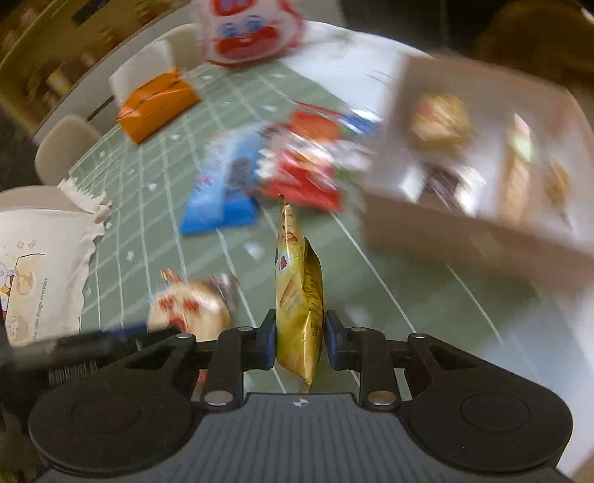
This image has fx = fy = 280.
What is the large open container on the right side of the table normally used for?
Holding or storing items
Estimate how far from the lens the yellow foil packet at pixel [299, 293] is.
11.7 cm.
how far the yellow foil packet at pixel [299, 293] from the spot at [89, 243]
39.3 cm.
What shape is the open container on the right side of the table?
It is a rectangular box.
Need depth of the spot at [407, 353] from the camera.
8.2 cm.
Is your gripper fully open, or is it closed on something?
Your gripper is closed on a yellow packet.
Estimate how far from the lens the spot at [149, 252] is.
29.2 cm.
